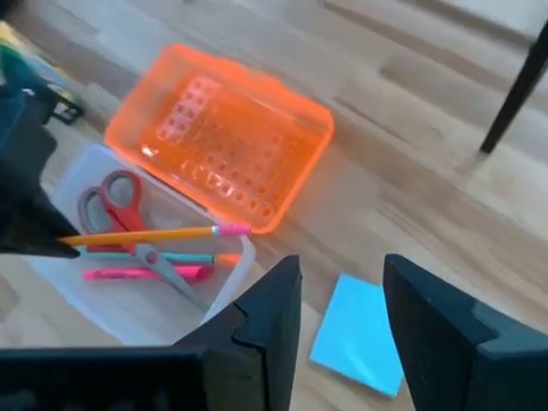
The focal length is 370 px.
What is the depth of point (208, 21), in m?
0.444
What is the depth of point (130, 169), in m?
0.391
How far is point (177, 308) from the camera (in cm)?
34.8
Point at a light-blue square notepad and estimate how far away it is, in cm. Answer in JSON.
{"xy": [355, 349], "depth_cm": 30.7}
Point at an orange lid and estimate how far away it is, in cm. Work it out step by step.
Location: (218, 130)
Opposite edges: (182, 192), (257, 72)
Apparent size = √((257 − 182)² + (192 − 72)²) = 142 px
Physical size ≈ 15.4 cm
Distance = focal length × physical size ÷ apparent size = 370 × 15.4 ÷ 142 = 40.1 cm
